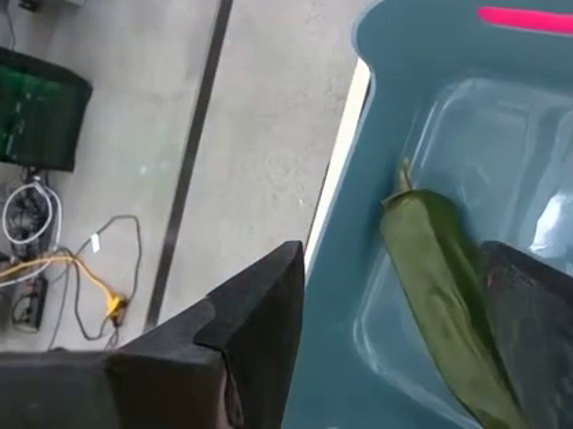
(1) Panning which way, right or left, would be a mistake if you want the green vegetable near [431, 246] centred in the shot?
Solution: Left
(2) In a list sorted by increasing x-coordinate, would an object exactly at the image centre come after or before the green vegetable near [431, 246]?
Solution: Before
